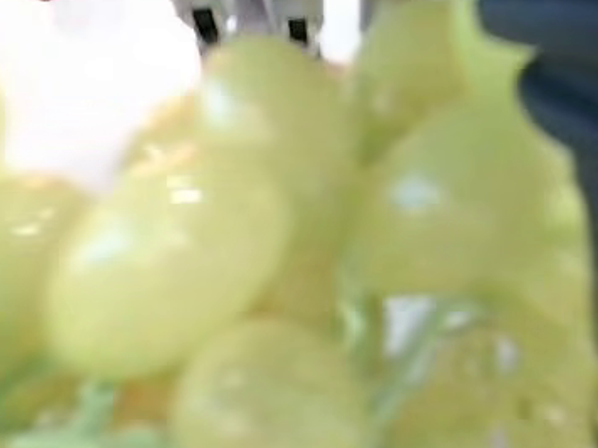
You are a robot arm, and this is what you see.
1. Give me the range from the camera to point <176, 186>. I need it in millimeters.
86
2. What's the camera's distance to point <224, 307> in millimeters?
84
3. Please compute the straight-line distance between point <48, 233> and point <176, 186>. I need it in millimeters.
23
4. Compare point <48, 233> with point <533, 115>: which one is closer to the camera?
point <533, 115>
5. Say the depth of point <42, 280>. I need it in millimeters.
88
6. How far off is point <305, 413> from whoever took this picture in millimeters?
82
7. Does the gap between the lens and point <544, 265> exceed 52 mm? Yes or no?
yes
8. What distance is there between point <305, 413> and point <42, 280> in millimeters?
47
